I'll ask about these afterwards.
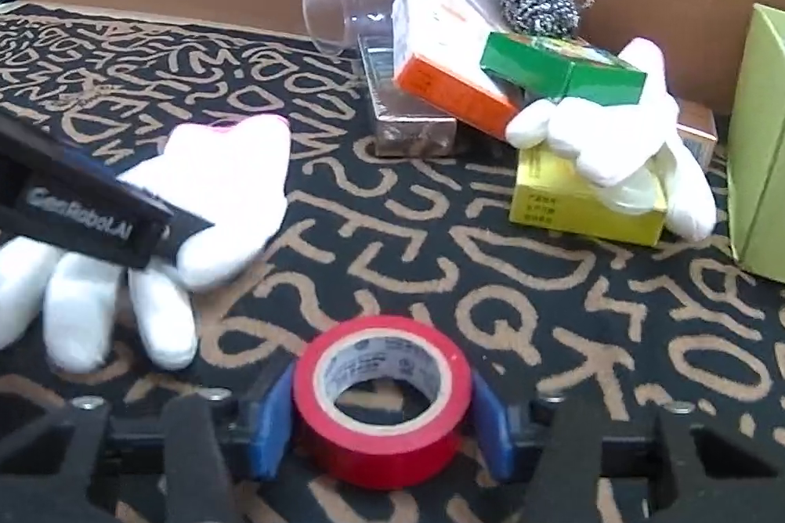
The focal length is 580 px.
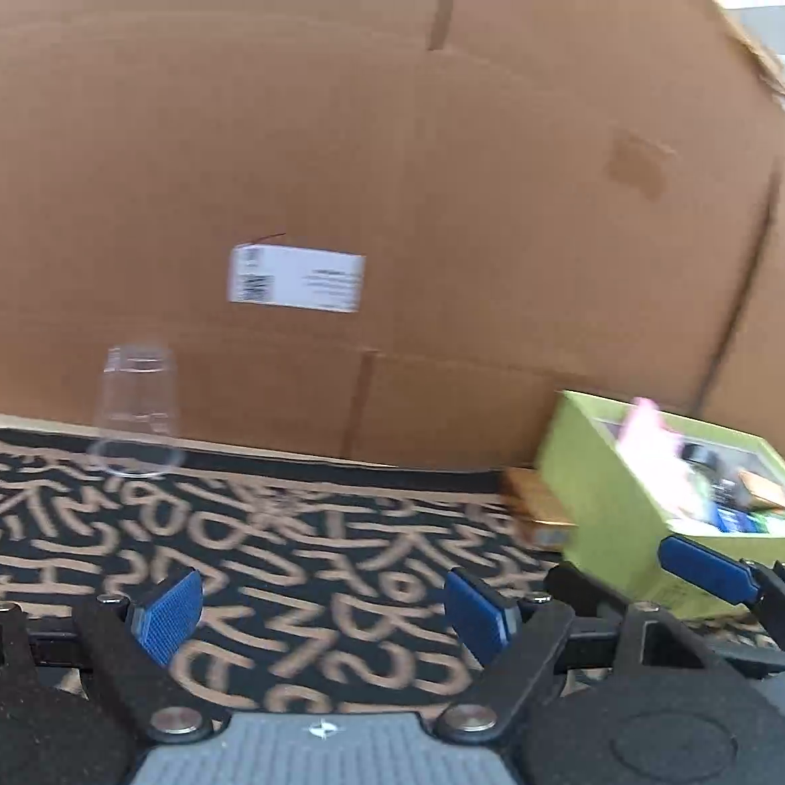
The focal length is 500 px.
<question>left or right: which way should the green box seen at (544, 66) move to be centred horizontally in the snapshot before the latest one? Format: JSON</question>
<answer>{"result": "left"}</answer>
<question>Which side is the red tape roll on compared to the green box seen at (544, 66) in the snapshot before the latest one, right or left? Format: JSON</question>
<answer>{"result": "left"}</answer>
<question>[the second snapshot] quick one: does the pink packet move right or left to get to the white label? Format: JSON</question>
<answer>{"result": "left"}</answer>
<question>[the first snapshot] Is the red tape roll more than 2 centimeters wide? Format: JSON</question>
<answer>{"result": true}</answer>
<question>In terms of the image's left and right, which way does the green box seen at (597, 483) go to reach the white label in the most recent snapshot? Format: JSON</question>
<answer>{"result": "left"}</answer>
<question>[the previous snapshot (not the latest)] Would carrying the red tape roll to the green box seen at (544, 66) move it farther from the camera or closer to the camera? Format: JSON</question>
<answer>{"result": "farther"}</answer>
